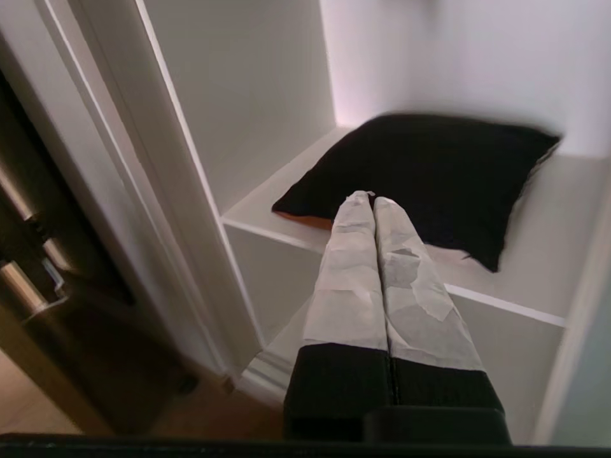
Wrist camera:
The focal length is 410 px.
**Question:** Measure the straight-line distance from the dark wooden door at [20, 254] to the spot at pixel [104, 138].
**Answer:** 1.013 m

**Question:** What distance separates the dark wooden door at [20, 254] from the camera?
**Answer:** 1.501 m

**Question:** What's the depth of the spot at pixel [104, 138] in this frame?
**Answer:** 0.757 m

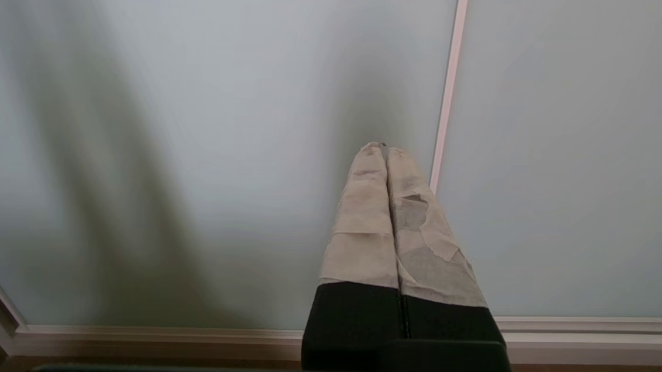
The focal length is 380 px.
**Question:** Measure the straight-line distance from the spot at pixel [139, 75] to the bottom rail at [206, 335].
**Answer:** 0.583 m

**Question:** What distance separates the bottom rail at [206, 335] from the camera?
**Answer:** 0.867 m

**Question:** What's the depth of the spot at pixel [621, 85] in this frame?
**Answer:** 0.564 m

